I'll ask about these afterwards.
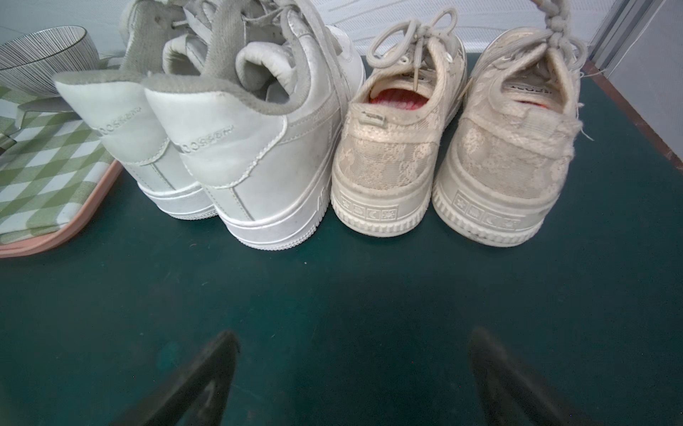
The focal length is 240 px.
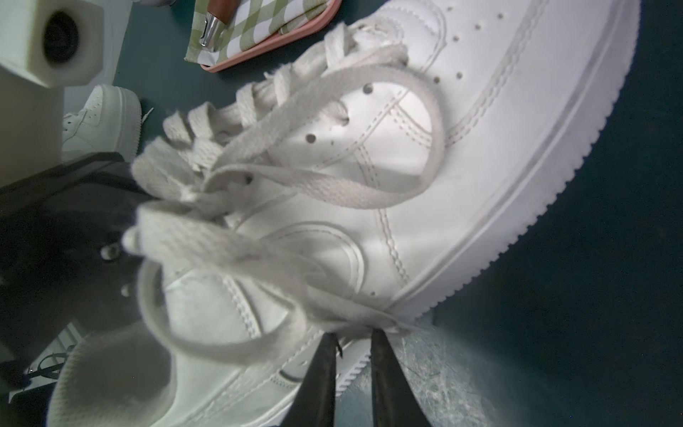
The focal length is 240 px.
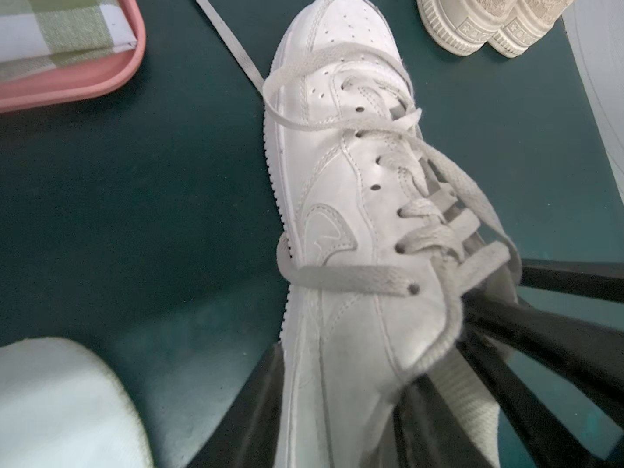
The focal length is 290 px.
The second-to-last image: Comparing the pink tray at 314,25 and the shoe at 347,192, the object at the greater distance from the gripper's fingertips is the pink tray.
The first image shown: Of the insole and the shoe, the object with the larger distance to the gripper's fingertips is the insole.
